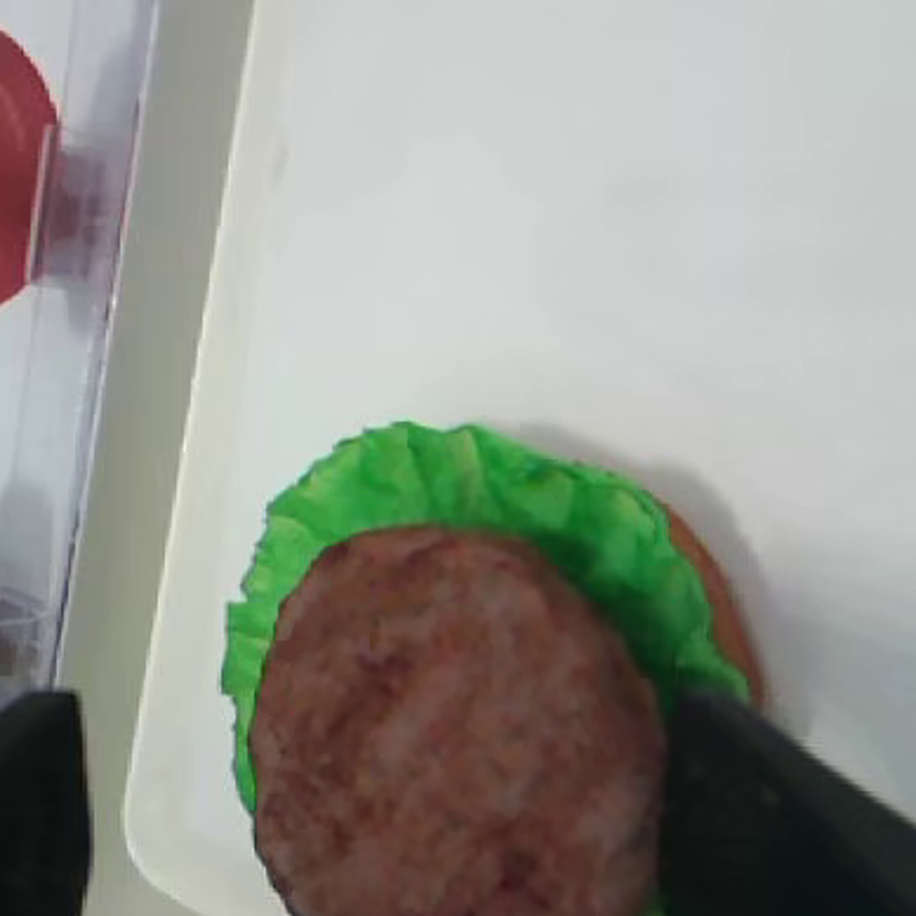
To bring the tool in line with the dark-brown meat patty, nudge it right.
Ignoring sideways offset, the dark-brown meat patty is ahead of the fingertips along the tool axis by 6.8 centimeters.
